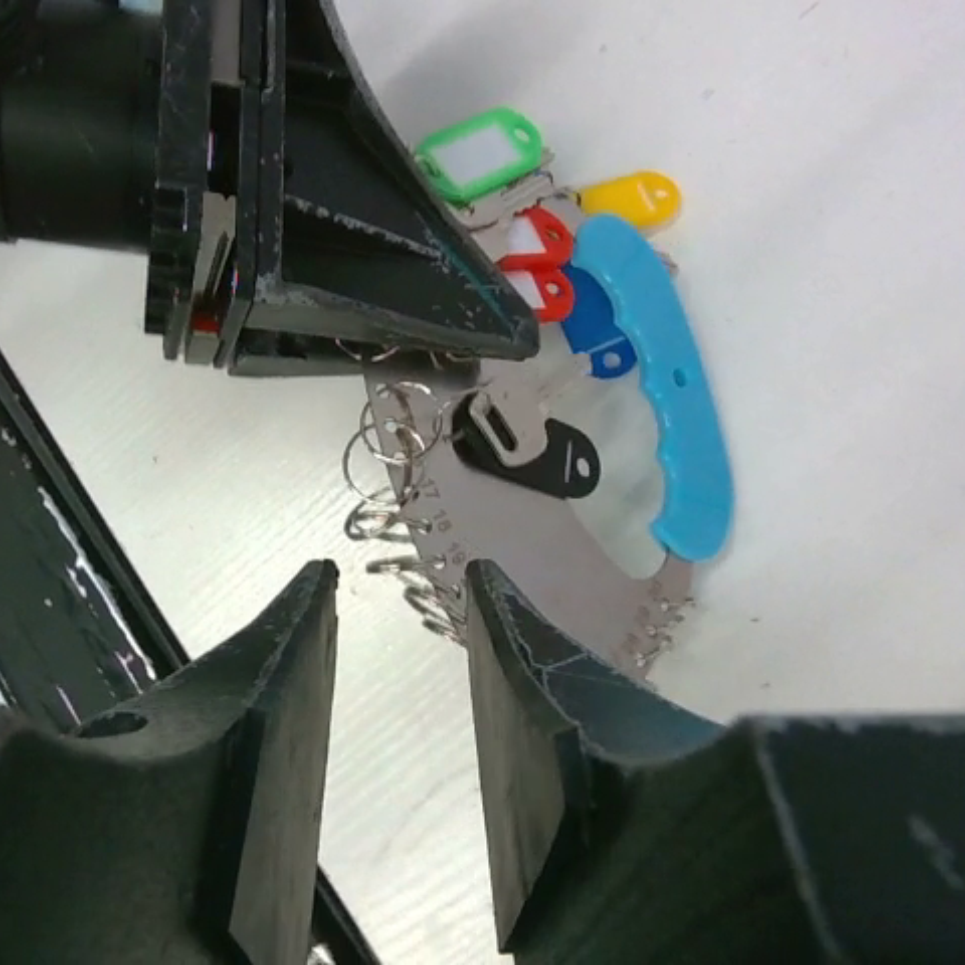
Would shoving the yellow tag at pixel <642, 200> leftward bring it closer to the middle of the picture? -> yes
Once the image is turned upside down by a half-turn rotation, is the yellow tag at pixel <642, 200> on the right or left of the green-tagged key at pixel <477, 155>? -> left
